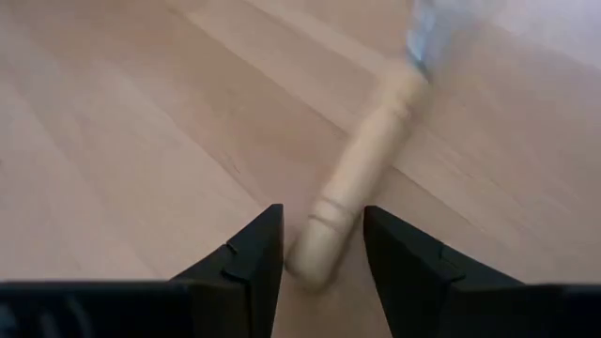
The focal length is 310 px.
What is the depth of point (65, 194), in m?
0.136
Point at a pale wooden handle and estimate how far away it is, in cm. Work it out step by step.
Position in the image: (366, 159)
Edge pixels: (338, 164), (375, 184)
Size in the image = sqrt((375 - 338)^2 + (184 - 164)^2) = 42 px
True size: about 1.5 cm
Depth = focal length * true size / size in the image = 310 * 1.5 / 42 = 11.1 cm
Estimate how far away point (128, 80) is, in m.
0.162
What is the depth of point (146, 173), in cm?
13.5
